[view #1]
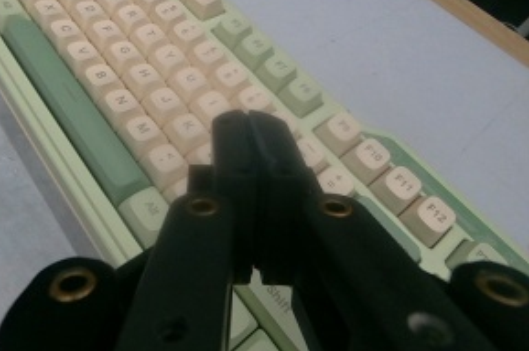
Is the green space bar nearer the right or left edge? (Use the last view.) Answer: left
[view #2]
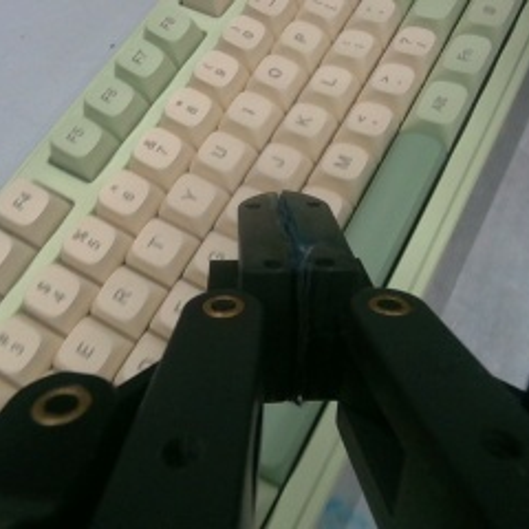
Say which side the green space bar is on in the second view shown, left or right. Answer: right
